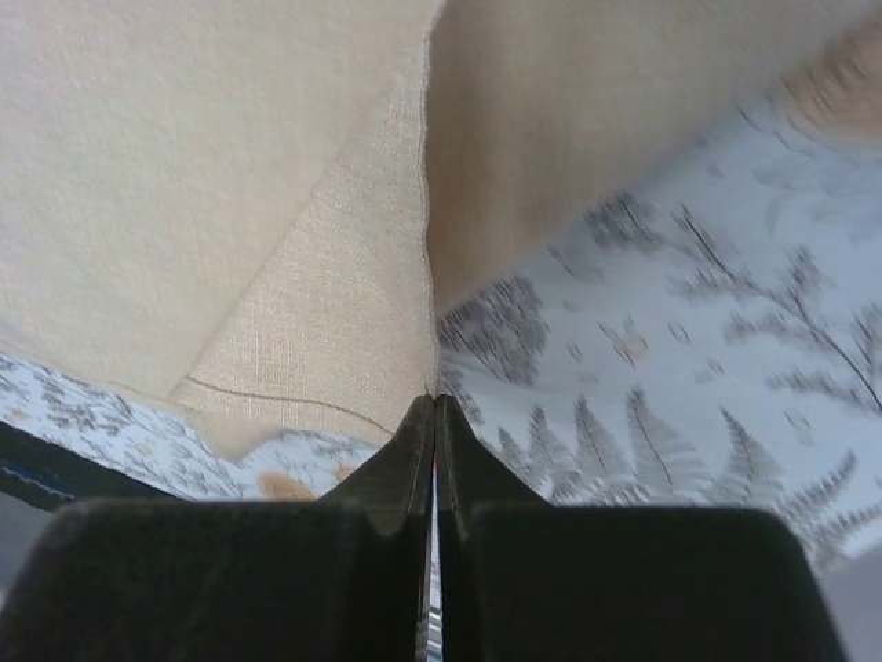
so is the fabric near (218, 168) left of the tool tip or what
Yes.
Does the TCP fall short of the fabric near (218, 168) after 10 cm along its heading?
No.
